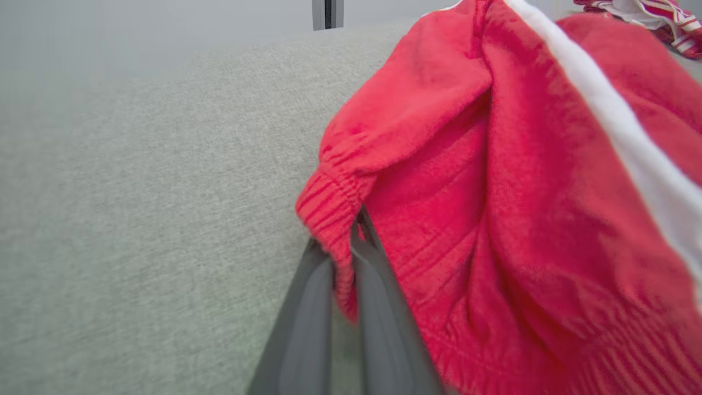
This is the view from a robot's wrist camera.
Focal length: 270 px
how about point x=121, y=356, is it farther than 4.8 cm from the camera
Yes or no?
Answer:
yes
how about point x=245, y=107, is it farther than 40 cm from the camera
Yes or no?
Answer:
no
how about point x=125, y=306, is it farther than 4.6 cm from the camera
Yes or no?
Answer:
yes
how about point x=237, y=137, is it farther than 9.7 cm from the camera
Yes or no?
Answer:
yes
